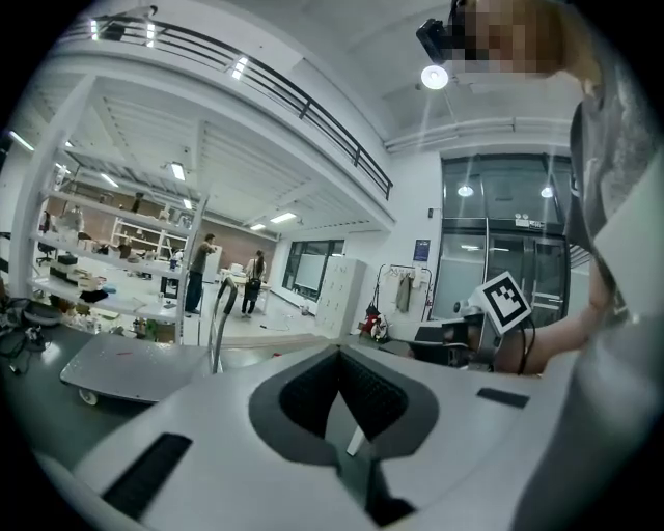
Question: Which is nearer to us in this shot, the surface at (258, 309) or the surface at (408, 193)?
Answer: The surface at (408, 193)

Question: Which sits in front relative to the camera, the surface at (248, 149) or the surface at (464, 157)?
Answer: The surface at (248, 149)

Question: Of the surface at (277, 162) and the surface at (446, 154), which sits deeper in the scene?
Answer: The surface at (446, 154)

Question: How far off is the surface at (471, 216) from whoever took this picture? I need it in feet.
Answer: Roughly 8 ft

